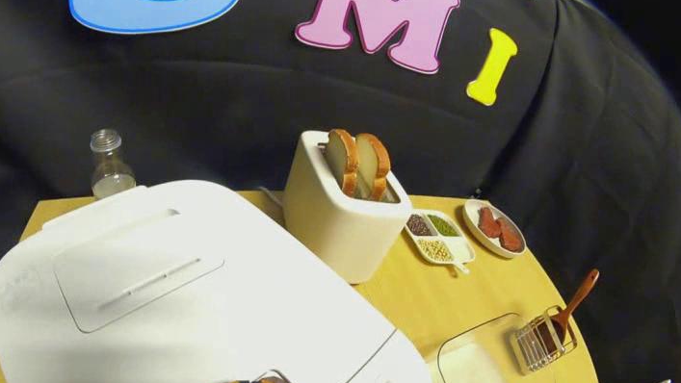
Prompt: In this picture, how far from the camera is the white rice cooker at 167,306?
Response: Roughly 14.2 centimeters

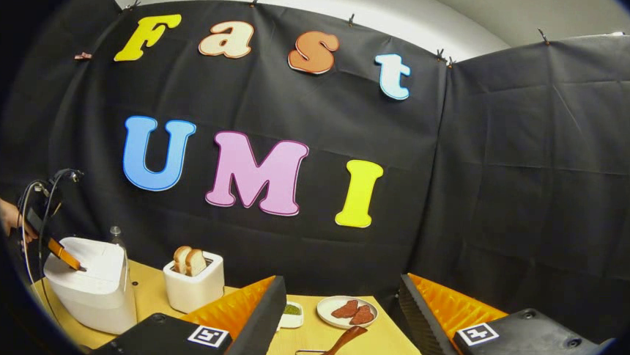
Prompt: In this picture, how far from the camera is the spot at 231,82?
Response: Roughly 85.4 centimeters

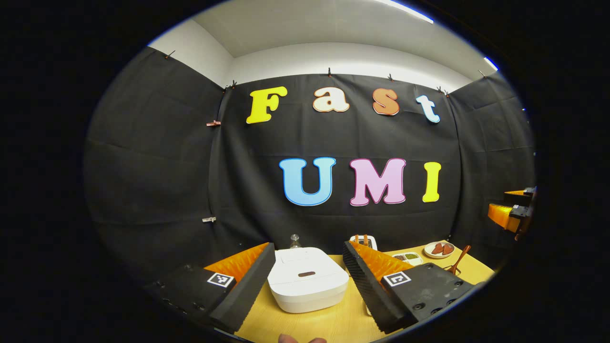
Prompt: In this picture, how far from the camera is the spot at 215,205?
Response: Roughly 87.5 centimeters

